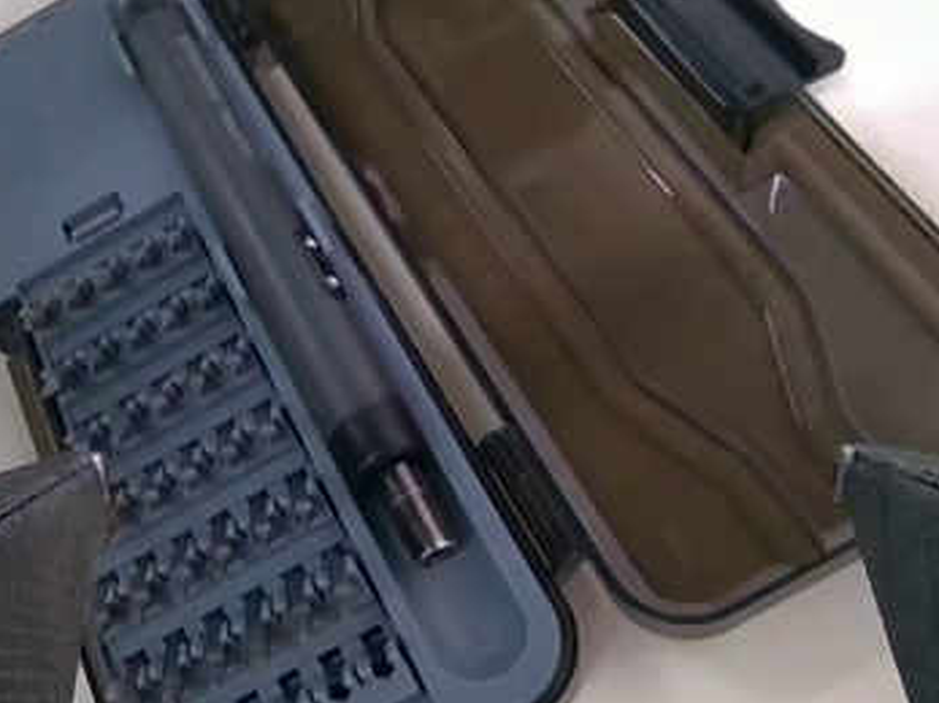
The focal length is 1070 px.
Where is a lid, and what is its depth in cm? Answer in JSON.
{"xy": [694, 293], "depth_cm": 20.0}
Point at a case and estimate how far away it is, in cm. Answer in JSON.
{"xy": [634, 285], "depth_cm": 20.4}
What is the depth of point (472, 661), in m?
0.176
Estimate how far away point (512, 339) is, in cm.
20.4
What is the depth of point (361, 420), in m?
0.196
